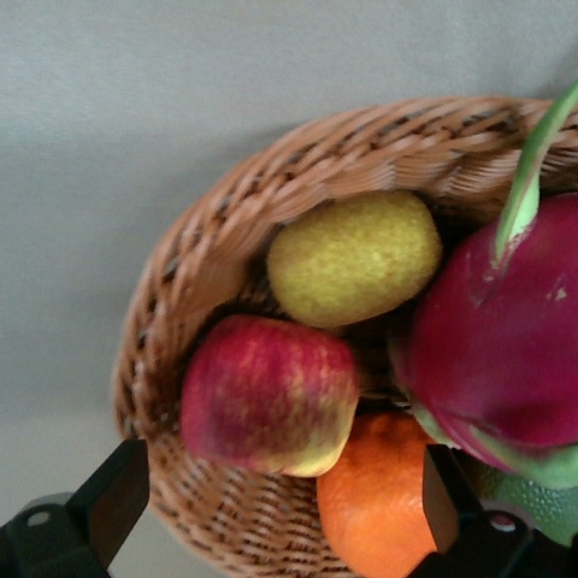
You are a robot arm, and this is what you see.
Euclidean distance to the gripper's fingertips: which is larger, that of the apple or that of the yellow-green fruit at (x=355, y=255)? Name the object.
the yellow-green fruit
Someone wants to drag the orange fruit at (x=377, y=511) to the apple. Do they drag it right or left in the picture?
left
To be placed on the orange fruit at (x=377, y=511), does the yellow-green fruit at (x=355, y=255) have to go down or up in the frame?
down
